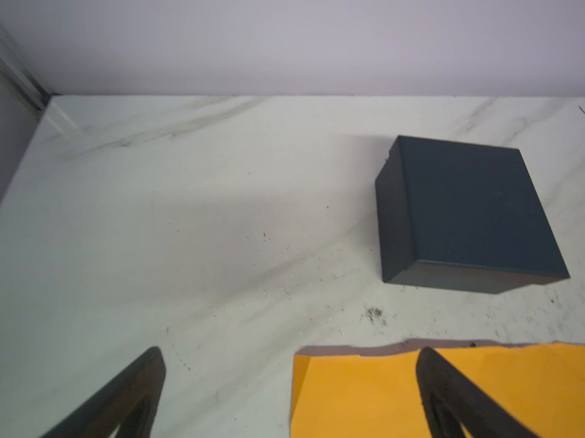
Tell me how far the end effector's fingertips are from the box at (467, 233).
The fingertips are 19.8 centimeters from the box at (467, 233).
